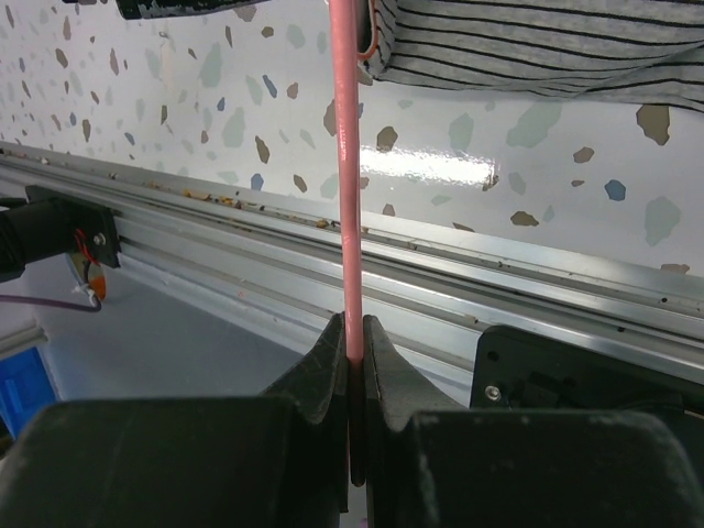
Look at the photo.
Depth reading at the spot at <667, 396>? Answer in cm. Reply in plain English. Roughly 19.1 cm.
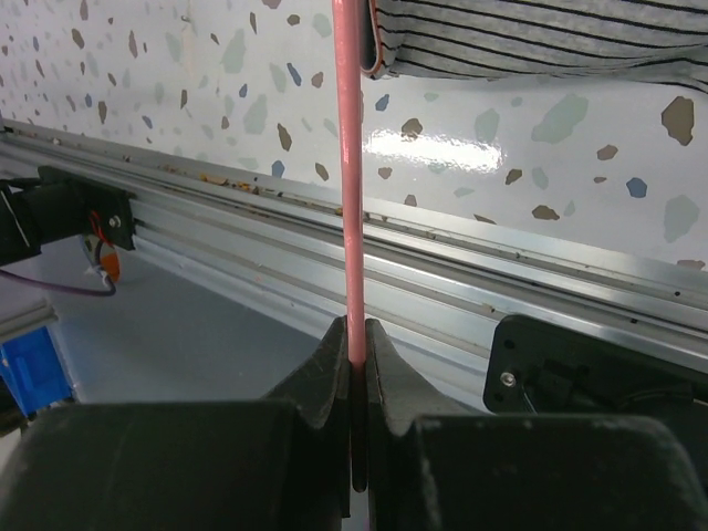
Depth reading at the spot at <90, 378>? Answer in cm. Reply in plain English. Roughly 79.1 cm.
